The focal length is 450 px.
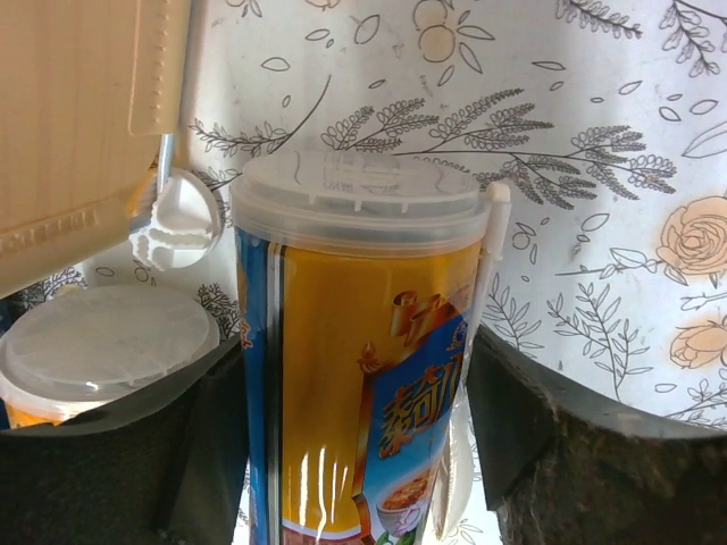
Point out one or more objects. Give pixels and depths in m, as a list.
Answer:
- tall can [342,295]: 0.091 m

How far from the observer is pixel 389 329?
9.5 centimetres

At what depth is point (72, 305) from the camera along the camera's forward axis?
6.04 inches

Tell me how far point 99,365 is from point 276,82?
10.2 centimetres

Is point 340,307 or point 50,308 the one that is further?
point 50,308

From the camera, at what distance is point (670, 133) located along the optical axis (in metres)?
0.130

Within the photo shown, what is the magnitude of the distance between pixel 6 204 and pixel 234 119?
75mm

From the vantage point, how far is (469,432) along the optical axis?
0.182 meters

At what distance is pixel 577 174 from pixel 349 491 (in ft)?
0.375

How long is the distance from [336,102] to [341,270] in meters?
0.076

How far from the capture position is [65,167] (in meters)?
0.105

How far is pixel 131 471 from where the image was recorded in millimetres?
61

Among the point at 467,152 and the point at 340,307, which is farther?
the point at 467,152

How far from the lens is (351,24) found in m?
0.133

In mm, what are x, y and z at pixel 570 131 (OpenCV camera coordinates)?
(62, -45, 134)

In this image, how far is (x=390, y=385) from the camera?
0.327 feet

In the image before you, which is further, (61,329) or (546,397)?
(61,329)

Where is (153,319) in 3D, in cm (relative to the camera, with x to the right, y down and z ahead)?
(-7.5, 1.5, 15.5)
